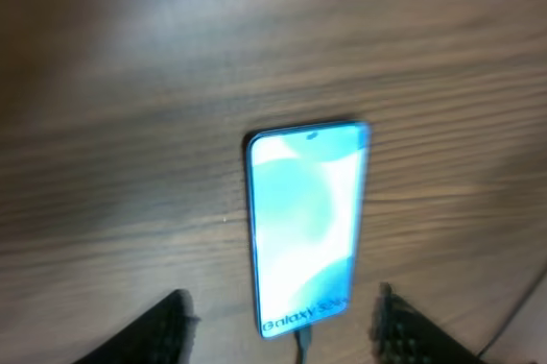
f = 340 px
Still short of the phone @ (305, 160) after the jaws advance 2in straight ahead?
Yes
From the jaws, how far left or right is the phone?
0.4in to the right
